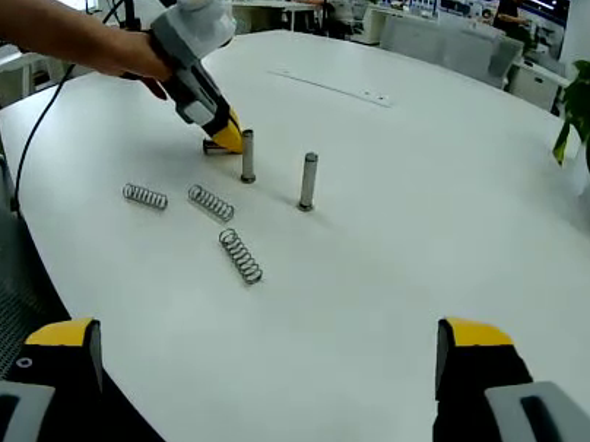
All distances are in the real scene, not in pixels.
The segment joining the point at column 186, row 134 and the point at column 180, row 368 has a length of 32cm.
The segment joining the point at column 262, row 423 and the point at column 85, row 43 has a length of 33cm.
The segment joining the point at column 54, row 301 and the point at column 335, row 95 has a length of 55cm.
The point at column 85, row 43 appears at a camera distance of 20cm.
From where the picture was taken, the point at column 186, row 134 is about 40cm away.
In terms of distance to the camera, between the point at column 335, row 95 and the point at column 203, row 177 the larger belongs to the point at column 335, row 95.
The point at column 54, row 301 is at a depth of 20cm.
